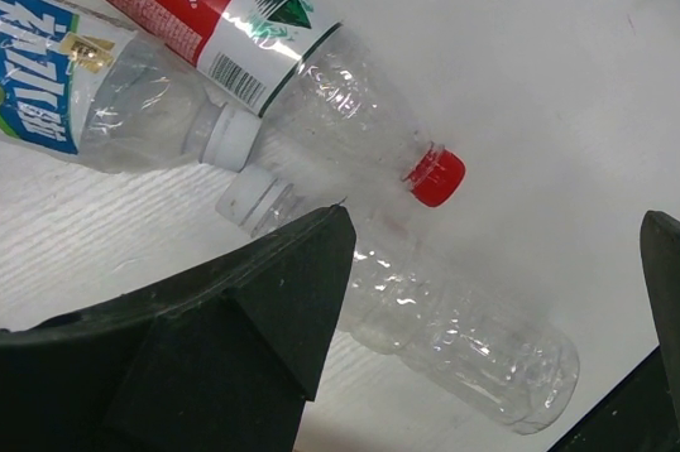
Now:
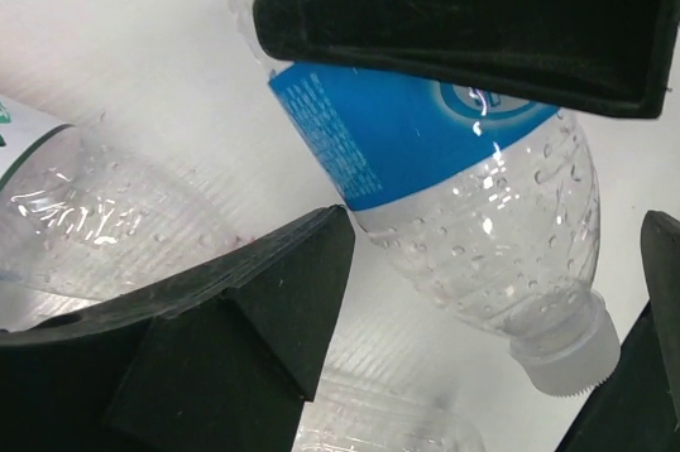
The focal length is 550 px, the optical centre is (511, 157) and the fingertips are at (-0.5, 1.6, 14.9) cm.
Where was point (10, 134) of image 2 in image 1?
[313, 21]
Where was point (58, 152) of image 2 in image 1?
[336, 43]
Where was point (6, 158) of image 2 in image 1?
[310, 39]
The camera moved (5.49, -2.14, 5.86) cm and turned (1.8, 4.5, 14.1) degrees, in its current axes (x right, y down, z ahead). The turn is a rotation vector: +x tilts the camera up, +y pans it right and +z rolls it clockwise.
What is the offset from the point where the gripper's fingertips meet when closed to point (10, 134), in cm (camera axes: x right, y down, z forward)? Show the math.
Same point in image 1: (313, 21)
Lens distortion: small
With the camera's turn undone = (313, 21) rotated by (-1.8, -4.5, -14.1) degrees = (238, 94)
Disparity in x = 238 - 10 = 228 px
Pixels from centre = 238 - 511 = -273 px
Depth = (focal length * move right - pixels from centre * move ahead) / disparity = (550 * 5.49 - (-273) * 5.86) / 228 = (3019.5 - (-1599.78)) / 228 = 4619.28 / 228 = 20.3 cm
Right of the camera ~ -18.8 cm
Down from the camera ~ -0.9 cm
From the fingertips = (right, down, depth) - fingertips = (-18.8, -0.9, 20.3) - (-0.5, 1.6, 14.9) = (-18.3, -2.5, 5.4) cm
Is that point where the fingertips would close? no
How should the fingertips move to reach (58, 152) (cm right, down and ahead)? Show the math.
Same point in image 1: (336, 43)
Lens distortion: small
With the camera's turn undone = (336, 43) rotated by (-1.8, -4.5, -14.1) degrees = (267, 110)
Disparity in x = 267 - 58 = 209 px
Pixels from centre = 267 - 511 = -244 px
Depth = (focal length * move right - pixels from centre * move ahead) / disparity = (550 * 5.49 - (-244) * 5.86) / 209 = (3019.5 - (-1429.84)) / 209 = 4449.34 / 209 = 21.3 cm
Right of the camera ~ -17.8 cm
Down from the camera ~ -0.2 cm
From the fingertips = (right, down, depth) - fingertips = (-17.8, -0.2, 21.3) - (-0.5, 1.6, 14.9) = (-17.3, -1.8, 6.4) cm
Is that point where the fingertips would close? no
